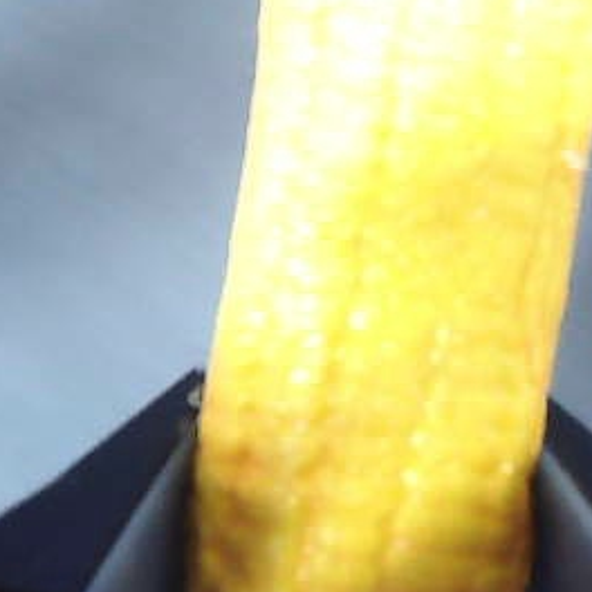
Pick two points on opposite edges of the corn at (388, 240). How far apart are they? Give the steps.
Actual size ≈ 3.3 cm
Opposite edges: (237, 219), (567, 267)
Size in pixels = √((567 − 237)² + (267 − 219)²) = 333 px
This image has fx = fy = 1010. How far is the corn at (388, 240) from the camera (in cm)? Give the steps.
Depth = focal length × actual size / size in pixels = 1010 × 3.3 / 333 = 10.0 cm
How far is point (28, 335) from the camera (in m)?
0.317
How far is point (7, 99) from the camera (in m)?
0.333
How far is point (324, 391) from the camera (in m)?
0.092
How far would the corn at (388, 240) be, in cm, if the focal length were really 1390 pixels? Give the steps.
Depth = focal length × actual size / size in pixels = 1390 × 3.3 / 333 = 13.8 cm
